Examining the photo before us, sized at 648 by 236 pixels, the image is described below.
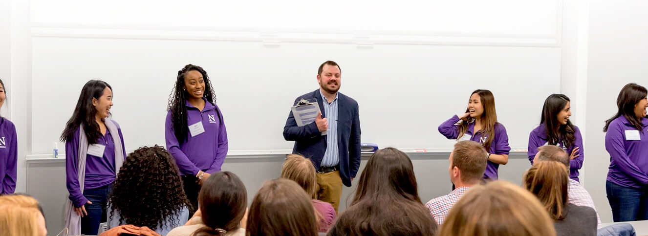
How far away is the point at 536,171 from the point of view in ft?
9.51

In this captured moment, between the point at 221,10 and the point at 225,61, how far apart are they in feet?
1.48

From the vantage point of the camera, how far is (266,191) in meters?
1.87

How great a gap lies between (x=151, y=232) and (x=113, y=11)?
317 cm

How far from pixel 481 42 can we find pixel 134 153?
3.99 meters

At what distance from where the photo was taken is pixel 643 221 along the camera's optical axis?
177 inches

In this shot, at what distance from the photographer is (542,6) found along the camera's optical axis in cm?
664

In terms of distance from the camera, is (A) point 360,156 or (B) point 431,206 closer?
(B) point 431,206

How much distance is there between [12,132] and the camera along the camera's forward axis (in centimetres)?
485

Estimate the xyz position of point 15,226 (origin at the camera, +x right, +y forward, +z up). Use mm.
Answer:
(-716, 1570, -252)

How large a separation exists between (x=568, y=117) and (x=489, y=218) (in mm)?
4661

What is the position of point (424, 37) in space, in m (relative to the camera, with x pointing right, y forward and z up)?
(0.95, 6.43, 0.76)

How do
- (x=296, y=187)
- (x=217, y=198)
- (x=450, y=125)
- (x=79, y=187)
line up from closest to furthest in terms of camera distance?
(x=296, y=187)
(x=217, y=198)
(x=79, y=187)
(x=450, y=125)

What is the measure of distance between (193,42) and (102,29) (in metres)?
0.76

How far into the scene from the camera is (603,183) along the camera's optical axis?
21.9 ft

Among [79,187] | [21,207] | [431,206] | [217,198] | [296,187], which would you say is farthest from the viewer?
[79,187]

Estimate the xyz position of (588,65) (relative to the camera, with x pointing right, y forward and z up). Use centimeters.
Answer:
(258, 659, 51)

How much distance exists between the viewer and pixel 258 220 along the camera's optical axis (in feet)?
6.03

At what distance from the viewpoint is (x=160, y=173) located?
3.47 meters

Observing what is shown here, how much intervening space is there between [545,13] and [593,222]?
4.18 metres

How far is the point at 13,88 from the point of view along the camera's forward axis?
5397 mm

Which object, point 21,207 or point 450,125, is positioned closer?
point 21,207

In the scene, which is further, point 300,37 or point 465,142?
point 300,37
